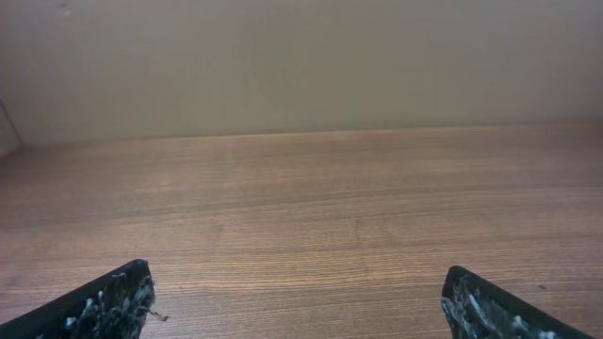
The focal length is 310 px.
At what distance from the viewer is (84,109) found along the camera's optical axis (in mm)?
595

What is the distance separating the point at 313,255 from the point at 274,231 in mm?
62

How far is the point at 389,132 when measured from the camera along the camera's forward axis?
612mm

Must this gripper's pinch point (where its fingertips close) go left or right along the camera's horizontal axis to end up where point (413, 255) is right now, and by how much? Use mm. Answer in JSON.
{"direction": "right", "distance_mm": 121}

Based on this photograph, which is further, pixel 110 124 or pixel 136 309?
pixel 110 124

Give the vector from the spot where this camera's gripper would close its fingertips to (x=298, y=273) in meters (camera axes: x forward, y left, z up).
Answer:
(0.218, 0.003, -0.072)

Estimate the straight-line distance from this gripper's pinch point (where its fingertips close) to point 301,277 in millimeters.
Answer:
226

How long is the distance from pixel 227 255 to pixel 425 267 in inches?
8.32

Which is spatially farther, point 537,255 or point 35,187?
point 35,187

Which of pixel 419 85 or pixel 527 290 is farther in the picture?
pixel 419 85

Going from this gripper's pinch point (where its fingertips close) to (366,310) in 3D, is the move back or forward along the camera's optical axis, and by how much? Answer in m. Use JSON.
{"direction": "forward", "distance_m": 0.180}

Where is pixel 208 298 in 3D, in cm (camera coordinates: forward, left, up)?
(29.1, 8.9, -12.2)

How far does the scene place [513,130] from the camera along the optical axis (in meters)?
0.60

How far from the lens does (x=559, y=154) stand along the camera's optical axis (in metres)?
0.51

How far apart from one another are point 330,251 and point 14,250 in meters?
0.37

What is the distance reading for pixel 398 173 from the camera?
47.7 centimetres

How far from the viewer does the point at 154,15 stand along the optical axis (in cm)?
51.8

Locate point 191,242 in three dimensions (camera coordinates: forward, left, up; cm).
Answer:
(35.7, 12.9, -8.4)

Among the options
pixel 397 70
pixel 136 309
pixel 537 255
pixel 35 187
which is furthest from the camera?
pixel 397 70

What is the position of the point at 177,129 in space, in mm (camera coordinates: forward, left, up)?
(625, 255, 85)

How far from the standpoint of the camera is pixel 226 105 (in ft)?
1.98

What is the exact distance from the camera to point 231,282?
0.31 meters

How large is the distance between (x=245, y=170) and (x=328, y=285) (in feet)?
0.84

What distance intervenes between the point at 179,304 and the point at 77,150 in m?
0.47

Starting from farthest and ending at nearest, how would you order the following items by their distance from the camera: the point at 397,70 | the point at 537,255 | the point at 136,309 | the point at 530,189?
the point at 397,70
the point at 530,189
the point at 537,255
the point at 136,309

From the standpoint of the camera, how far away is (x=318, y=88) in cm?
59.3

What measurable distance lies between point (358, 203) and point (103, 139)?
1.784ft
